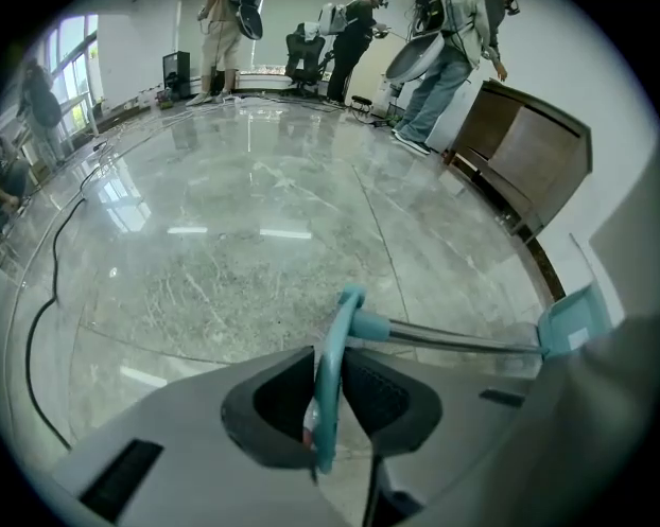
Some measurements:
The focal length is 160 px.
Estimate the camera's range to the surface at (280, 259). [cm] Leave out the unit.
16.9

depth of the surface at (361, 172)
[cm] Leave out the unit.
36.0

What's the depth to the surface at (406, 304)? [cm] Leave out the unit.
17.7

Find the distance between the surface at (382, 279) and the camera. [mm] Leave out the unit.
189

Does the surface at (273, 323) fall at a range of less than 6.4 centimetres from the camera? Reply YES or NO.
NO

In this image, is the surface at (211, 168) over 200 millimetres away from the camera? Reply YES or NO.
YES

